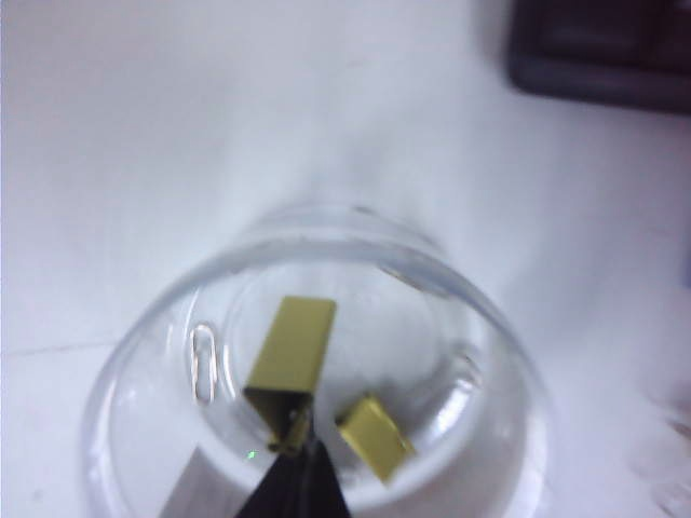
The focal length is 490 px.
From the viewpoint of this photo, point (48, 386) is 0.16 meters away.
The direct distance between point (62, 199) and point (45, 39) works out to 0.05 meters.
The straight-line distance between point (199, 474) and point (388, 257) is 0.09 meters.
Between point (234, 73) and point (48, 386), the distance is 0.12 meters.
Point (199, 474) lies at roughly 0.16 meters from the camera.
